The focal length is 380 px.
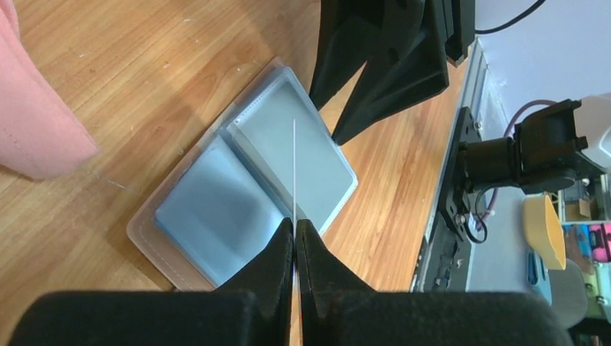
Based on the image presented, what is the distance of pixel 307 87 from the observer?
0.284 m

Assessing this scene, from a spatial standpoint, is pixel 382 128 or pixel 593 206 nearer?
pixel 382 128

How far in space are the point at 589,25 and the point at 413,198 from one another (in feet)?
1.584

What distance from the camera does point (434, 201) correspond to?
1.436 ft

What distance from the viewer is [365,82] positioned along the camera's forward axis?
8.73 inches

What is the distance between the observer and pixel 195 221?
0.181 metres

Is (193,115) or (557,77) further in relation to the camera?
(557,77)

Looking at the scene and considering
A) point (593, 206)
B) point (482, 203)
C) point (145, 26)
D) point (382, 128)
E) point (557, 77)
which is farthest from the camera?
point (593, 206)

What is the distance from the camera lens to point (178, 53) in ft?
0.664

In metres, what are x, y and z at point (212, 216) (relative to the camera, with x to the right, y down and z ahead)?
(-0.046, 0.022, 0.190)

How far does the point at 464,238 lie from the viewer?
18.62 inches

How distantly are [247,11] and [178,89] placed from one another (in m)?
0.082

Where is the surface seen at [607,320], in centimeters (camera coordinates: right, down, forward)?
(265.9, 130.2, 337.6)

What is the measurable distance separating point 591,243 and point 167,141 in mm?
4389

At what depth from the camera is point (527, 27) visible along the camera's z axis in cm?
65.2

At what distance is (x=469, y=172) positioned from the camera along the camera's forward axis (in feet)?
1.593

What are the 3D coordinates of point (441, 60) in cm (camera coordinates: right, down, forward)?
(7.6, -6.3, 21.7)

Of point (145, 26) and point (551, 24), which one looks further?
point (551, 24)

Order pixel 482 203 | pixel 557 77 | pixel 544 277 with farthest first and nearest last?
pixel 544 277 → pixel 557 77 → pixel 482 203

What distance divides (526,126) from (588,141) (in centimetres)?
6.8

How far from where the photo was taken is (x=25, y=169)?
0.135m

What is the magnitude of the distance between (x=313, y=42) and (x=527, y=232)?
636mm

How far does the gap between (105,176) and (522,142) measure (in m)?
0.440
